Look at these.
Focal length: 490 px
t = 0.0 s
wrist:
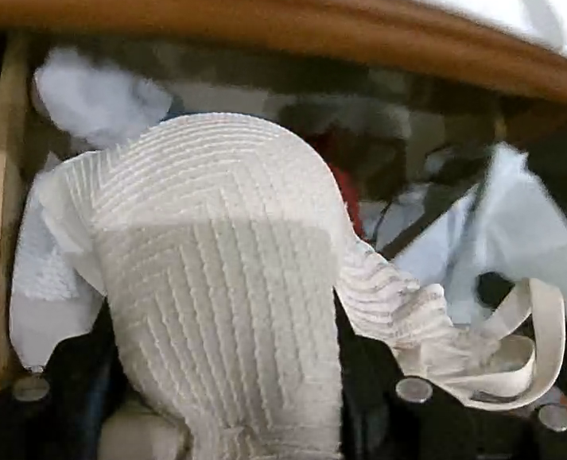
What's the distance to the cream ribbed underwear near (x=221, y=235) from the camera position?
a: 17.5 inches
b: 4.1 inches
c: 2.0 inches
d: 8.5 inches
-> b
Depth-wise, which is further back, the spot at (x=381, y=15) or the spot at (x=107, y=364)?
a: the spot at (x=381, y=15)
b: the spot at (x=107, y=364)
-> a
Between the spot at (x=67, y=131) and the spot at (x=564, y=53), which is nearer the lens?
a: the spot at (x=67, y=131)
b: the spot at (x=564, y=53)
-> b
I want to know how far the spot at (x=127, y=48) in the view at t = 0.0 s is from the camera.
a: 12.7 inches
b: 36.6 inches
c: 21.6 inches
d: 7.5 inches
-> a
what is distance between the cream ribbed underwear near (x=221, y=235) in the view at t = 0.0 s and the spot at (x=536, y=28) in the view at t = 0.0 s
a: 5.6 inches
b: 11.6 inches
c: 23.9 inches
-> a
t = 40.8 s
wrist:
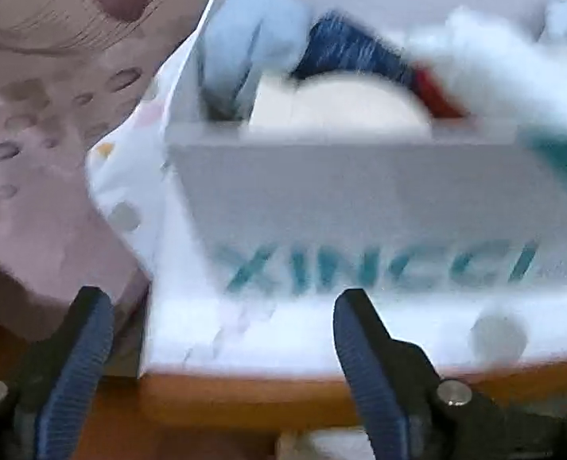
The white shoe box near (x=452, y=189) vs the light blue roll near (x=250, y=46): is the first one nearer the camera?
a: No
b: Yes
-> b
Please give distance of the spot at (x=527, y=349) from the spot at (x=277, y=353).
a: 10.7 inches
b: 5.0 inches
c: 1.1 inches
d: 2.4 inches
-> b
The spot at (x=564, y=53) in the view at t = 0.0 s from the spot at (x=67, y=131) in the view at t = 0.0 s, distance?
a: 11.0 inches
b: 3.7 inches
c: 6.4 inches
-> a
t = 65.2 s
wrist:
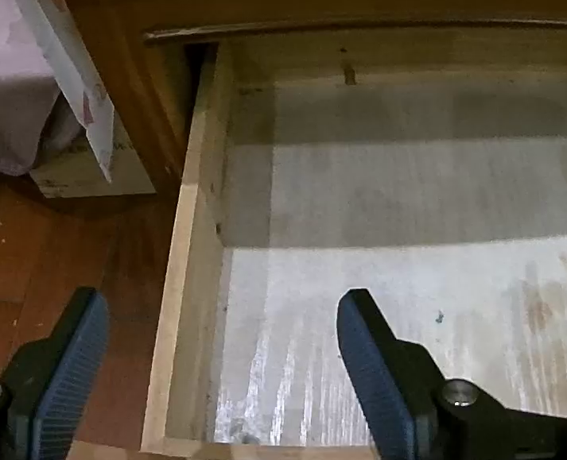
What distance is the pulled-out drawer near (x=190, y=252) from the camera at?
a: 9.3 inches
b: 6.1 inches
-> a
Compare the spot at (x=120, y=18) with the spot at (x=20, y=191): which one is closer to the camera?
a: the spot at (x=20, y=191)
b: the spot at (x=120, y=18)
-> b
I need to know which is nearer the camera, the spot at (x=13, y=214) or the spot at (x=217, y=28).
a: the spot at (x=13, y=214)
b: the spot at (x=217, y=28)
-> b
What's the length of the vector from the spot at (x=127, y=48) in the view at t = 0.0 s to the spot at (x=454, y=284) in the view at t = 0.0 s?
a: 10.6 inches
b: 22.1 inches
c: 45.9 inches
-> a
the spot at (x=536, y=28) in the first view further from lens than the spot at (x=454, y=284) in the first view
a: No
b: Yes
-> a
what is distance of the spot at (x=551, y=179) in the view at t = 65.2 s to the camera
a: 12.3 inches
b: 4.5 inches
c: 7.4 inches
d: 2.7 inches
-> a
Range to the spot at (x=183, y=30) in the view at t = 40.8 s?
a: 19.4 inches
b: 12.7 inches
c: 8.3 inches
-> a
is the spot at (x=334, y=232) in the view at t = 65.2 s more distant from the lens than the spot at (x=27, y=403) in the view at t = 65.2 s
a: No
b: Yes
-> b
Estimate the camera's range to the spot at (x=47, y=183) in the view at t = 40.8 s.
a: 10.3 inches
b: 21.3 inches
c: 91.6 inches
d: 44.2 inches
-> b
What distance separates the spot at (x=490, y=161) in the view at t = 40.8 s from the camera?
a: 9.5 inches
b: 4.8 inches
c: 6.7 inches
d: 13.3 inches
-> c
